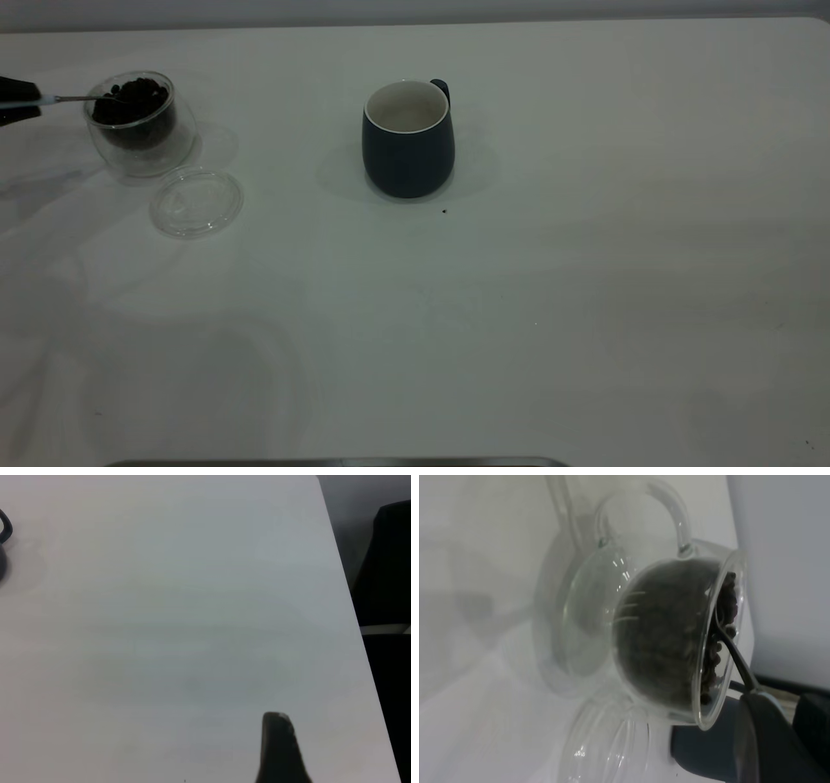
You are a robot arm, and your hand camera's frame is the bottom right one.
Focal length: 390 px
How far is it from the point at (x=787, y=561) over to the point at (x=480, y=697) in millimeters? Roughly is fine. 617
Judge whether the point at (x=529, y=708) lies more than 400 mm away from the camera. No
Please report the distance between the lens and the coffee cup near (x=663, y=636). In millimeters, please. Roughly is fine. 186
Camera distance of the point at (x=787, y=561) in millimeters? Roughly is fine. 668
